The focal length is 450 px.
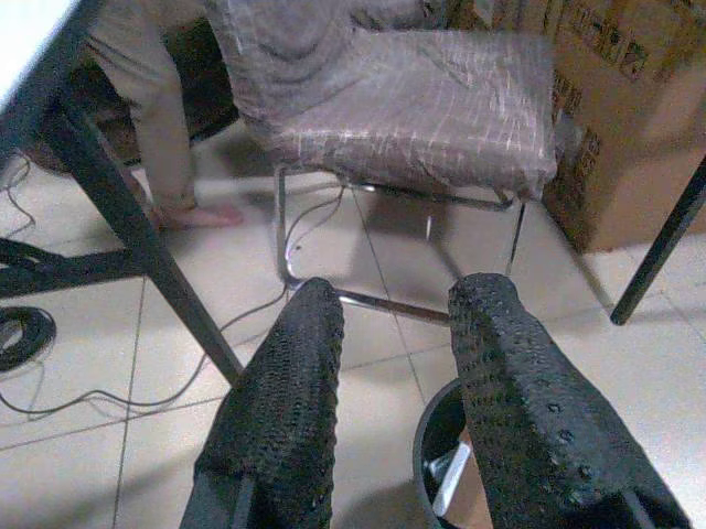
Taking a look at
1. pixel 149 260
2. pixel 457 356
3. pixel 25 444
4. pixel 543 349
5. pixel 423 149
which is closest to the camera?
pixel 543 349

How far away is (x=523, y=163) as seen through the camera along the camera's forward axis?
0.567m

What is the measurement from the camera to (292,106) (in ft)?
2.149

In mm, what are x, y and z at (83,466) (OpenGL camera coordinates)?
(-472, -346, -772)

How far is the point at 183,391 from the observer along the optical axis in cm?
84.2

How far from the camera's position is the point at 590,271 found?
928 millimetres

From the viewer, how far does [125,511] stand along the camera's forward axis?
0.720 meters

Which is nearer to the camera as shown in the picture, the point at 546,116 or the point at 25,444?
the point at 546,116

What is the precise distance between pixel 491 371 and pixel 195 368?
882 mm

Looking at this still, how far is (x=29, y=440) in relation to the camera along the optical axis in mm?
811

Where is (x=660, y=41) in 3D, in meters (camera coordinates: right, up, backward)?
(0.445, 0.331, -0.656)

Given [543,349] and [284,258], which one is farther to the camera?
[284,258]

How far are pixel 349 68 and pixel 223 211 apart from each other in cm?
52.4

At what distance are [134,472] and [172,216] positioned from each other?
0.559 metres

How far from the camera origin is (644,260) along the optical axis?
75.2 centimetres

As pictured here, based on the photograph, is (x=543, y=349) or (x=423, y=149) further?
(x=423, y=149)

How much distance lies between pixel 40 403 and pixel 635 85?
1196mm

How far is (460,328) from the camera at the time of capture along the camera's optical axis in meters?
0.093

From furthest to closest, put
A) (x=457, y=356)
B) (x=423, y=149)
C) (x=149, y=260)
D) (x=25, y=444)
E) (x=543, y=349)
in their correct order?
(x=25, y=444), (x=423, y=149), (x=149, y=260), (x=457, y=356), (x=543, y=349)

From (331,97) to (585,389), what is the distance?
0.691 meters

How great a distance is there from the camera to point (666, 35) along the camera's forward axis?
2.112 feet

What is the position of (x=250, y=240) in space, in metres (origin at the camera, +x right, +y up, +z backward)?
(-0.250, 0.059, -1.062)

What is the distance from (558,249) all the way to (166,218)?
0.898m
